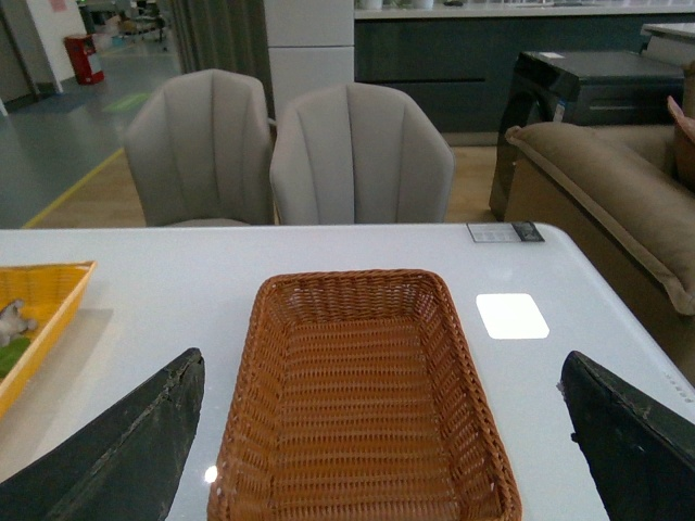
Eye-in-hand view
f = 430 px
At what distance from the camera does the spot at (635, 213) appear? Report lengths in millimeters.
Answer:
The spot at (635, 213) sits about 1049 mm away.
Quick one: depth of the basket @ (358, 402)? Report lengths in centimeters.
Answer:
Approximately 48.5 cm.
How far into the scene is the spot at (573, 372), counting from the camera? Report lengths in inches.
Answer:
About 3.7 in from the camera.
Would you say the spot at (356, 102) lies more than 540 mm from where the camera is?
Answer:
Yes.
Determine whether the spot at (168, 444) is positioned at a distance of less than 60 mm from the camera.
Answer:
No.
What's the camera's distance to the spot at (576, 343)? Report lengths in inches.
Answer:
The spot at (576, 343) sits about 23.0 in away.
